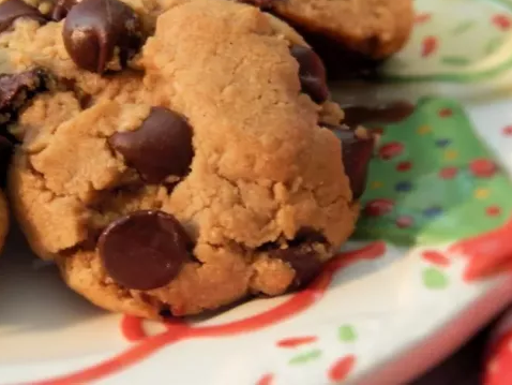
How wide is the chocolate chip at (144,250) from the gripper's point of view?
1.1cm

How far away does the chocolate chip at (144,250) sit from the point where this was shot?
15.4cm

